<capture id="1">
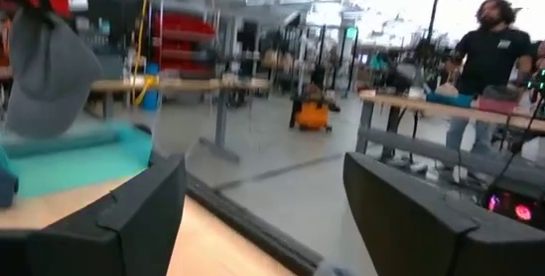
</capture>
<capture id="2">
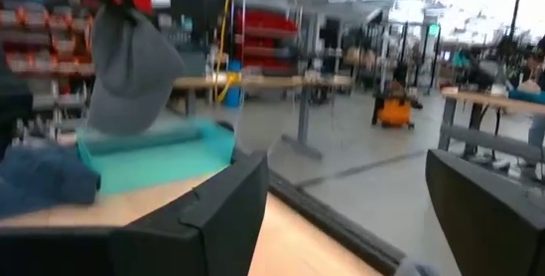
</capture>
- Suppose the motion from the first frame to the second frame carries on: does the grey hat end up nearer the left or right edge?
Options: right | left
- right
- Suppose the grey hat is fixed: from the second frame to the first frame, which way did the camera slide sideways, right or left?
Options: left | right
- right
